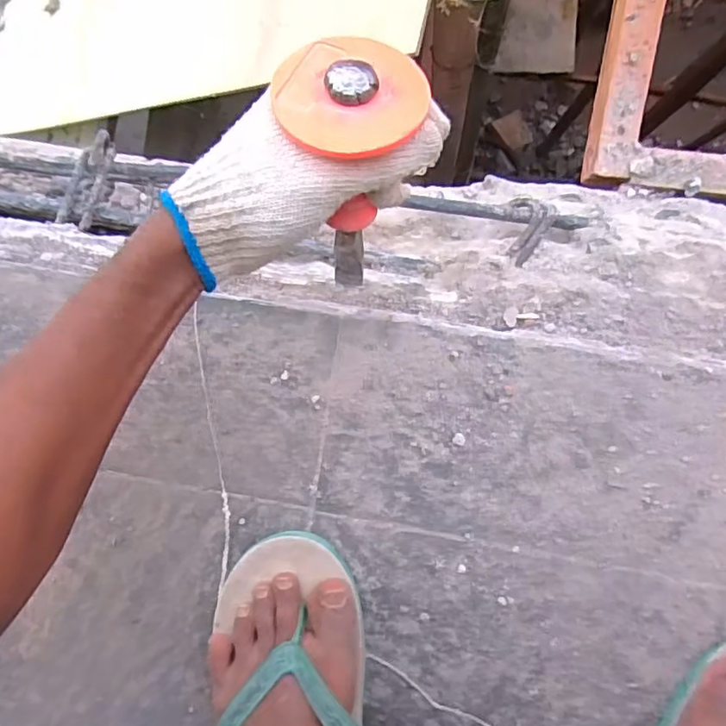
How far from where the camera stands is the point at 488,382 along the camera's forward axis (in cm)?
42.2

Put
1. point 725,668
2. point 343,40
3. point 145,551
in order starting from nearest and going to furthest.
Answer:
point 343,40 → point 725,668 → point 145,551

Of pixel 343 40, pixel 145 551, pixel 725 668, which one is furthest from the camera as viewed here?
pixel 145 551

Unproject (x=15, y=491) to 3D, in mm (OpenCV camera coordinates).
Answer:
(-159, 58, 270)

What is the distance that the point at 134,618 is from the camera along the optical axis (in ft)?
1.506

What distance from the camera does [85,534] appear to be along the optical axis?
0.465 meters

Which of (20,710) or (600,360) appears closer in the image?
(600,360)

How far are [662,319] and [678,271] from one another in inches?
1.43

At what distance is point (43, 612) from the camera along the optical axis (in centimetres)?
47.2

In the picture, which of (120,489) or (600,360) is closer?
(600,360)

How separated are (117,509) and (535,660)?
0.334 meters

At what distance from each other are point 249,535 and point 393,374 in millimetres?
164

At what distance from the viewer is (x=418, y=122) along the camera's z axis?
28.9 cm

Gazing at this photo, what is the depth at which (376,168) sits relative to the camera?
300mm

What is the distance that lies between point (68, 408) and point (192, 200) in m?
0.119

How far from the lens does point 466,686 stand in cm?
43.6

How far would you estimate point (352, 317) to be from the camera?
0.431 meters

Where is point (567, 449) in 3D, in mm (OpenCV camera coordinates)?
(145, 62, 420)

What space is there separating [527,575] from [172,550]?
26.8cm

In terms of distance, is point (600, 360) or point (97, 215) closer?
point (600, 360)

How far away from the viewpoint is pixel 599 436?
0.417 meters

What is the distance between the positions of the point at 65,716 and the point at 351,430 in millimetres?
323

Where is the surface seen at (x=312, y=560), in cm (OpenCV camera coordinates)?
(-3.7, 14.3, 42.9)
